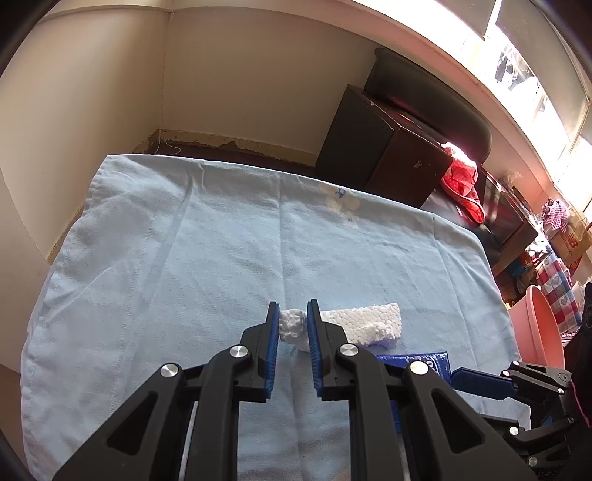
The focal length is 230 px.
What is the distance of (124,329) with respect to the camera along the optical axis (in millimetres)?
105

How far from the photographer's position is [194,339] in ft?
0.392

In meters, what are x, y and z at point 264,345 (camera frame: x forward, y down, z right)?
(0.084, 0.037, -0.011)

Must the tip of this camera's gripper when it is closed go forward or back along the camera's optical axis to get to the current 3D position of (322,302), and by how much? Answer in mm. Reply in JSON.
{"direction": "forward", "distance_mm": 31}

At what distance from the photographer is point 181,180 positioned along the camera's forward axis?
18.6cm

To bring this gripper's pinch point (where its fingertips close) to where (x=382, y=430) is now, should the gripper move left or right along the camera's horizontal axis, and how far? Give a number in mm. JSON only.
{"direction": "right", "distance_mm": 23}

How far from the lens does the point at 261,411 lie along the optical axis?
104 mm

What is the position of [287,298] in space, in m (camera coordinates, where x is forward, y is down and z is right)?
(0.156, 0.033, -0.005)

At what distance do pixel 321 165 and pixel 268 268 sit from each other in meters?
1.019

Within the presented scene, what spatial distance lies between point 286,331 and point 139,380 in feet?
0.307

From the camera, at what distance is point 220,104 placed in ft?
3.129

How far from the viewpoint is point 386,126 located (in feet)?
1.505

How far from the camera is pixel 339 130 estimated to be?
880 millimetres

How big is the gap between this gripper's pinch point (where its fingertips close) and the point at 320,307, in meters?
0.034

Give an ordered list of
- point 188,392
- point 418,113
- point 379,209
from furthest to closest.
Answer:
point 418,113 → point 379,209 → point 188,392

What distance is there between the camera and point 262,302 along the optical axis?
0.149 m

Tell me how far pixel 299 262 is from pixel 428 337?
5.30 inches

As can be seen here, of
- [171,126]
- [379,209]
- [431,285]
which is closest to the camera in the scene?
[431,285]

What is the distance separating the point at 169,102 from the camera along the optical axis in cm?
89.2

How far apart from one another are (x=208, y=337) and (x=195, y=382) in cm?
6.0

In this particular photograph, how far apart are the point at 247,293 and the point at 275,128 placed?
1.167m

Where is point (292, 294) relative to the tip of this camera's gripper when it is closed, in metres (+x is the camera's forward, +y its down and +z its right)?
(0.028, -0.004, -0.001)

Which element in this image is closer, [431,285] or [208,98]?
[431,285]

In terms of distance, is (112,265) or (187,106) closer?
(112,265)

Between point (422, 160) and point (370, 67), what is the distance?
74.3cm

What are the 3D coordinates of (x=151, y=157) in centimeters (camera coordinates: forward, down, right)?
(17.9, -9.2, -14.0)

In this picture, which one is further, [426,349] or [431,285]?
[431,285]
